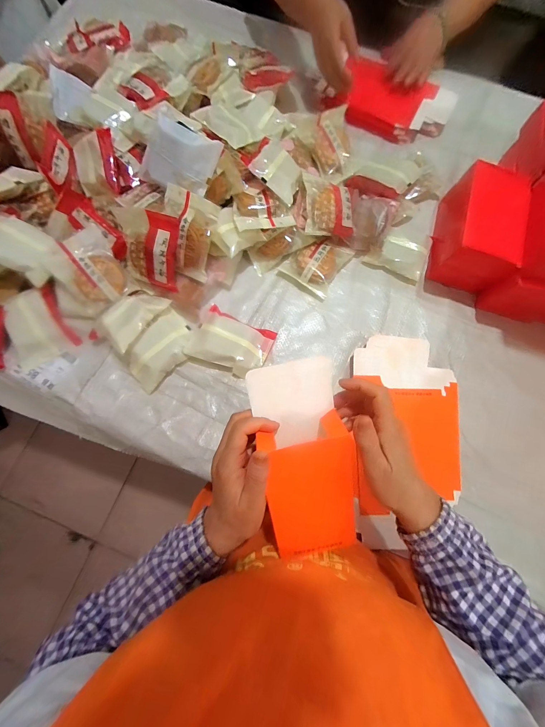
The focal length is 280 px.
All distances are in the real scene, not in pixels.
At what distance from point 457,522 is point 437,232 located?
1.496 ft

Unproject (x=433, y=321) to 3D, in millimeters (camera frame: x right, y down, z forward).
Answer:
(278, -72, 487)

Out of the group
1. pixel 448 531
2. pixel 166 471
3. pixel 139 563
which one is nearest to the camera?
pixel 448 531

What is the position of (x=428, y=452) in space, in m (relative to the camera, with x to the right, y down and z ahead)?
(0.240, 0.136, 0.435)

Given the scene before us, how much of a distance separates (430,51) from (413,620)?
2.818 feet

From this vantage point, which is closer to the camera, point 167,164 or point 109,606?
point 109,606

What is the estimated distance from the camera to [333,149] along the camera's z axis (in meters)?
0.50

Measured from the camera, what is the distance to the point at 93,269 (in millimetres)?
446

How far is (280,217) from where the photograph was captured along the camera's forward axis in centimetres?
45.7

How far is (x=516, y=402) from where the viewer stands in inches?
18.61

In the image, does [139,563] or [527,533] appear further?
[527,533]

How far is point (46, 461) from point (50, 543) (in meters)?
0.33

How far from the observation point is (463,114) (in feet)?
1.85

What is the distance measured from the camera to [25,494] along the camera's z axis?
1056mm

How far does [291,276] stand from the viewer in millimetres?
494

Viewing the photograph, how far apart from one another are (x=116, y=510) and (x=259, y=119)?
1.17 meters

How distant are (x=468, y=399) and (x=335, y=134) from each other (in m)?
0.51

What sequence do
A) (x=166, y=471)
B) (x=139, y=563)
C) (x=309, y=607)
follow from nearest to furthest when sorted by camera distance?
(x=309, y=607) < (x=139, y=563) < (x=166, y=471)

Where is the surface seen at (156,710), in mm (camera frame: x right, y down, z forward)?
(-65, 195, 159)

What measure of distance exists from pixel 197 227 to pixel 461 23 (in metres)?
0.66

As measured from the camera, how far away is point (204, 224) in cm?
42.4

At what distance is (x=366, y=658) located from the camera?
18.0cm
